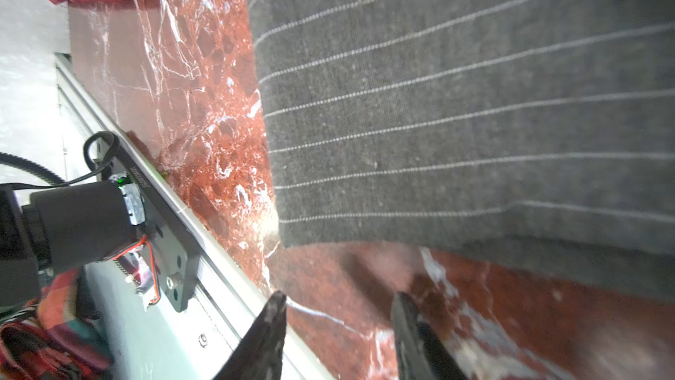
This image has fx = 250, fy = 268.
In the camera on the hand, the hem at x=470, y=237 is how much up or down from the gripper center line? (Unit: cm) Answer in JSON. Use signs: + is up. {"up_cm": 3.2}
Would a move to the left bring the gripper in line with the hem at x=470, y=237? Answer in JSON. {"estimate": false}
